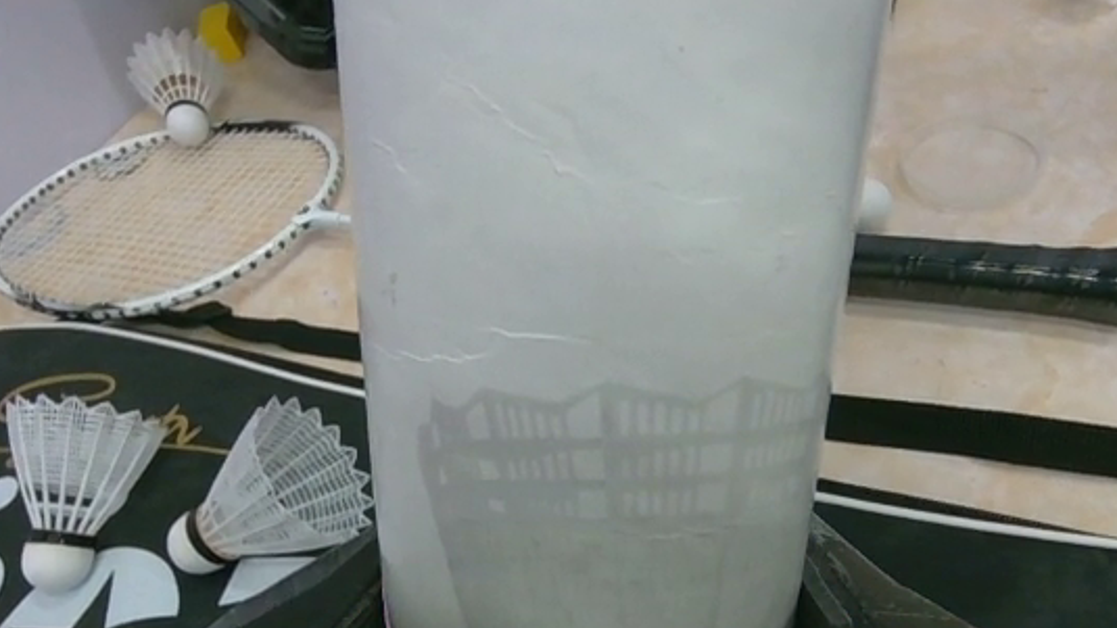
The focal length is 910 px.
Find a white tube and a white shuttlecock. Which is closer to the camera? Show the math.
White tube: at (606, 67), depth ≈ 7.4 cm
White shuttlecock: at (84, 445), depth ≈ 37.7 cm
Depths: 7.4 < 37.7
Closer to the camera: white tube
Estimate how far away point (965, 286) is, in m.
0.37
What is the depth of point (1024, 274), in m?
0.36
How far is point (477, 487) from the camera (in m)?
0.09
